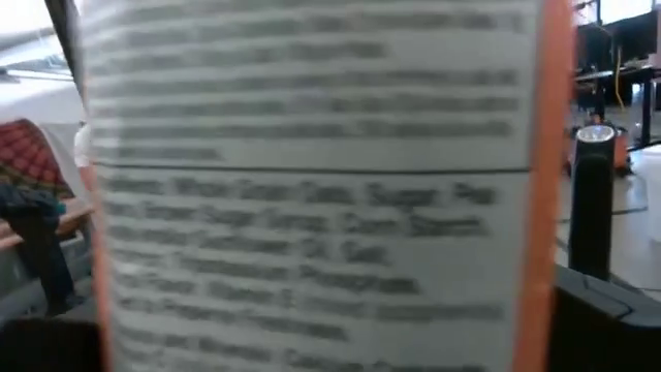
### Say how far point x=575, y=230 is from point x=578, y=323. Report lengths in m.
~1.60 m

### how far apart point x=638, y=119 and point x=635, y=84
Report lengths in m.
About 0.40 m, straight-line.

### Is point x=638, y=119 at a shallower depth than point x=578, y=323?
no

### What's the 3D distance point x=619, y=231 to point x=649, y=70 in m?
Approximately 2.45 m.

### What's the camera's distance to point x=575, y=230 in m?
About 1.34 m from the camera.

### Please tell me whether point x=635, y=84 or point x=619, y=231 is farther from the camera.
Probably point x=635, y=84.

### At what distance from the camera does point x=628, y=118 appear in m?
About 3.88 m from the camera.

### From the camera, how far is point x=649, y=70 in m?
It's about 3.71 m away.

